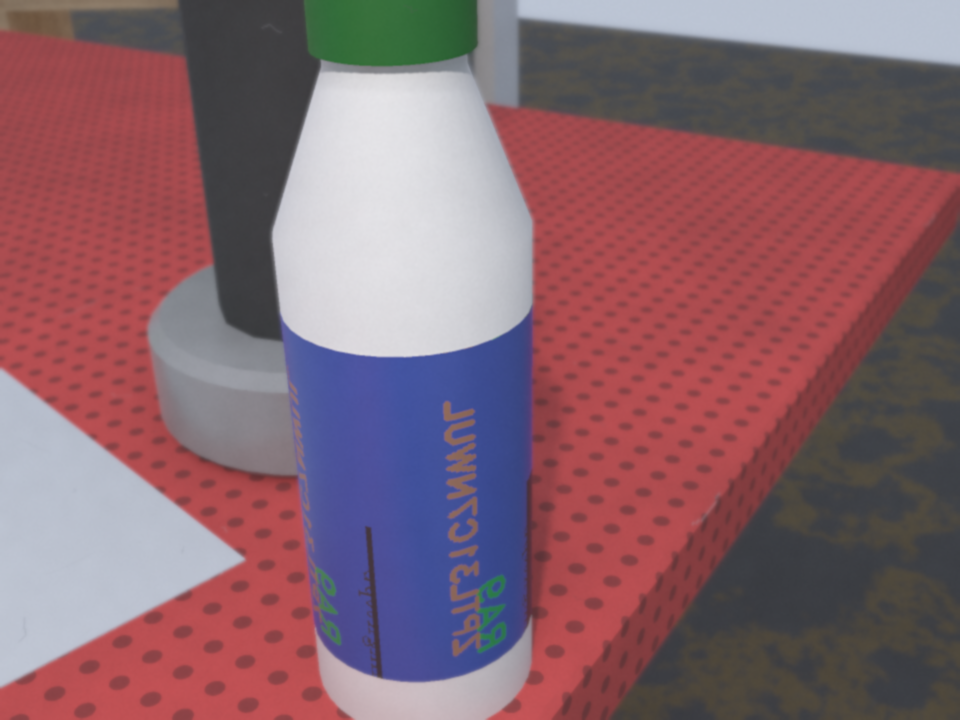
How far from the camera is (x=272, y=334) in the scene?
33.6 cm

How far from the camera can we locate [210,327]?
0.346 meters

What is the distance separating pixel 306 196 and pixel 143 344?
0.758 ft

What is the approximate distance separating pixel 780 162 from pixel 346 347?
42.5cm

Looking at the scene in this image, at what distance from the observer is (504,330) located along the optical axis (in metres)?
0.212

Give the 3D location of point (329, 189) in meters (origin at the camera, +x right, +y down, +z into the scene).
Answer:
(-0.026, -0.029, 0.199)

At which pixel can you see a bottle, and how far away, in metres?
(409, 366), 0.205 metres

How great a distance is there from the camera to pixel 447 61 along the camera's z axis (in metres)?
0.196

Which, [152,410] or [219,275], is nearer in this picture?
[219,275]

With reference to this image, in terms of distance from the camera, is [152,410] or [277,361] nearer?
[277,361]

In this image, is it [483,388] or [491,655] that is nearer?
[483,388]

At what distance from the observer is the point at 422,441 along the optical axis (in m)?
0.213

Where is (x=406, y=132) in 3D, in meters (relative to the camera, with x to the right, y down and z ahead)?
(-0.012, -0.038, 0.195)

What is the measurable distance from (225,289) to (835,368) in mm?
217

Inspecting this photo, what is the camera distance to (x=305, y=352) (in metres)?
0.213

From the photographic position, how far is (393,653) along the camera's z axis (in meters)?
0.237

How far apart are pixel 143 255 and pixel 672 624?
11.22 inches

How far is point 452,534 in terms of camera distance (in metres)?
0.224
